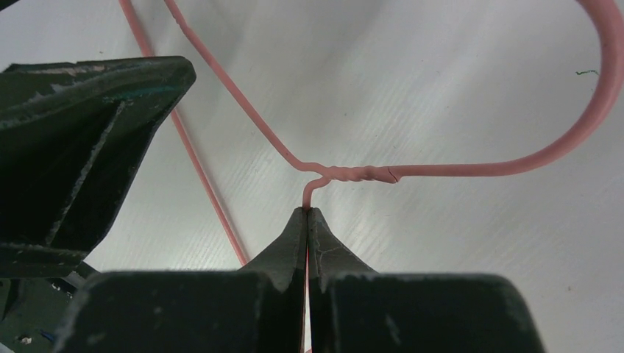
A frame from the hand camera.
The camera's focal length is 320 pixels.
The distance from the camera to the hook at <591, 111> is 15.7 cm.
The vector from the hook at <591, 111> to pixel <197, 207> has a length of 24.0 cm.
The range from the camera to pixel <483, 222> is 18.5 cm.
